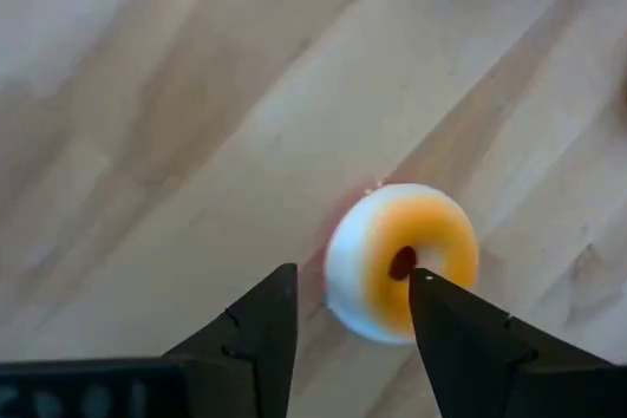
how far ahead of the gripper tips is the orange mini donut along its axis 19mm.
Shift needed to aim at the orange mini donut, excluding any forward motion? 16mm right, 9mm up.
